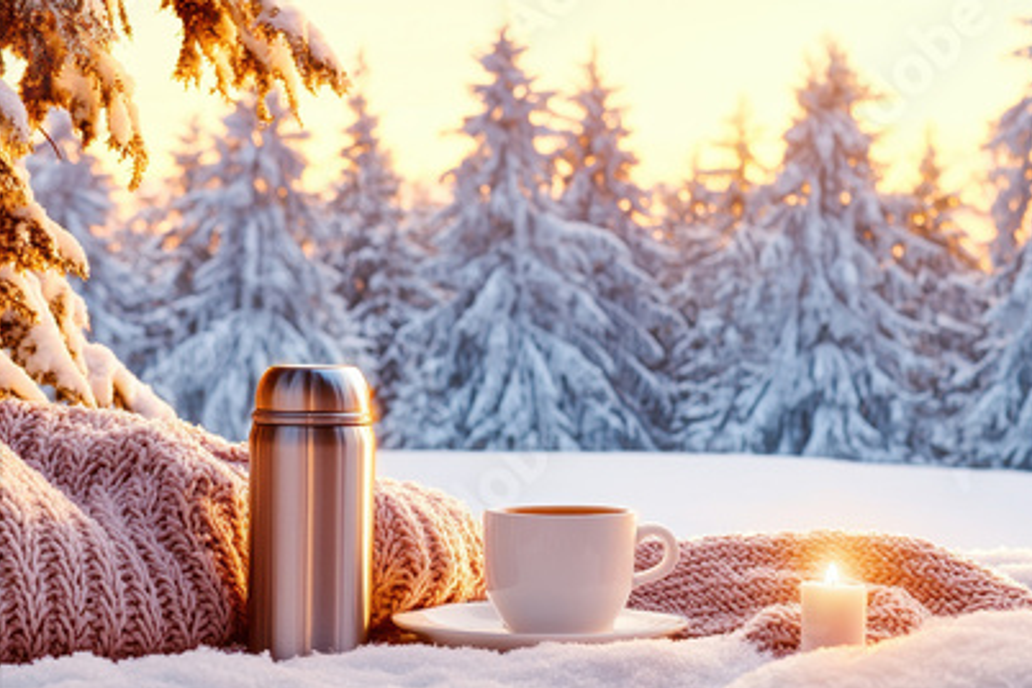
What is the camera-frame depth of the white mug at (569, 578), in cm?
163.9
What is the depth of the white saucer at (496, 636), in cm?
167.6
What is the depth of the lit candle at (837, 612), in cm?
143.0
